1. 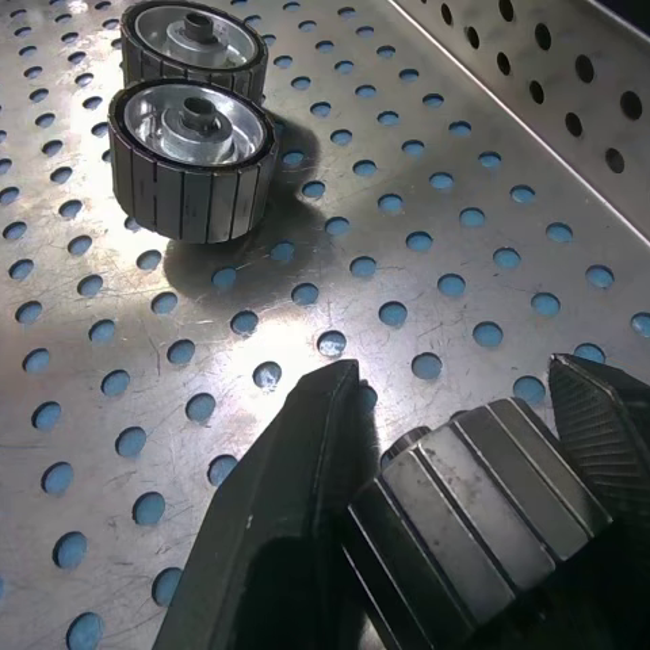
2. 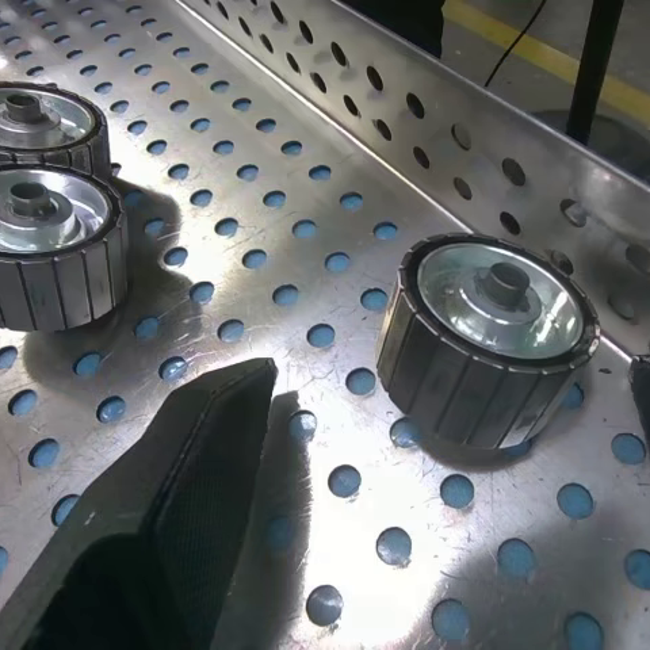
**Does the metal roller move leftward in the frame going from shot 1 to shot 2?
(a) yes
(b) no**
b

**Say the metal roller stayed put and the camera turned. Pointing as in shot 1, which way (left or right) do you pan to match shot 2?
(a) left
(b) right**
a

